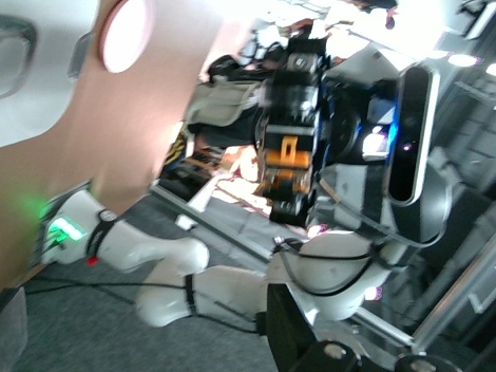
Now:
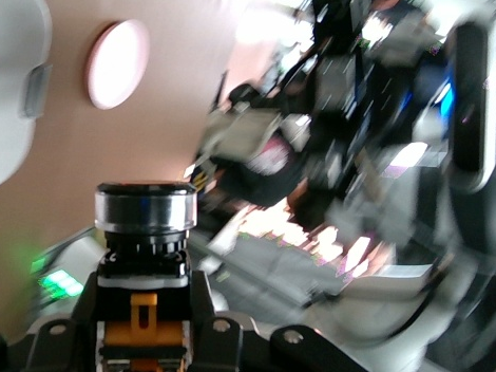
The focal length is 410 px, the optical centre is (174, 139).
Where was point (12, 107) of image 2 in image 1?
[64, 67]
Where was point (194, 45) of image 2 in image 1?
[191, 19]
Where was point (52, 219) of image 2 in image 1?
[60, 170]
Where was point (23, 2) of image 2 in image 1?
out of view
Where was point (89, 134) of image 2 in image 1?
[97, 95]
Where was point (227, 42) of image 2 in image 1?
[218, 17]
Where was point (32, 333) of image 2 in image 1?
on the gripper
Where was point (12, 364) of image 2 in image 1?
on the gripper
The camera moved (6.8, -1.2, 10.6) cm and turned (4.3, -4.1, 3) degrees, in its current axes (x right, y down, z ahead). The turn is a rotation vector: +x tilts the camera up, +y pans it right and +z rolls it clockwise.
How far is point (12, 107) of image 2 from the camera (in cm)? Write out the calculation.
Match in image 1: (64, 67)
Lens distortion: small
With the camera's turn undone = (64, 67) rotated by (-4.3, 4.1, -3) degrees = (93, 104)
Shift in x = 93 − 12 = 81 px
Pixels from centre = 93 − 174 = -81 px
Depth = (focal length × move right − pixels from centre × move ahead) ÷ shift = (410 × 6.8 − (-81) × 10.6) ÷ 81 = (2788 − (-858.6)) ÷ 81 = 3646.6 ÷ 81 = 45.0 cm
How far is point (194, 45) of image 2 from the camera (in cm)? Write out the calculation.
Match in image 1: (191, 19)
Lens distortion: small
With the camera's turn undone = (191, 19) rotated by (-4.3, 4.1, -3) degrees = (214, 50)
Shift in x = 214 − 194 = 20 px
Pixels from centre = 214 − 174 = 40 px
Depth = (focal length × move right − pixels from centre × move ahead) ÷ shift = (410 × 6.8 − 40 × 10.6) ÷ 20 = (2788 − 424) ÷ 20 = 2364 ÷ 20 = 118.2 cm
